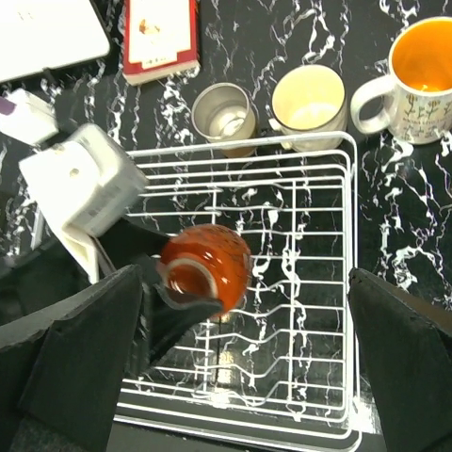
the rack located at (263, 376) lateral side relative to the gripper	right
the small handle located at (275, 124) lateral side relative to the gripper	right
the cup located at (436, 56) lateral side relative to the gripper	right
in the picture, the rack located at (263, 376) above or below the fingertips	below
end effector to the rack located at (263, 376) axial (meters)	0.076
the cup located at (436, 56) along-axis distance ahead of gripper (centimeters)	33.0
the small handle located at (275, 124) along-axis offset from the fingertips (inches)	12.3
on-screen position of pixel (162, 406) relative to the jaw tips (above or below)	below
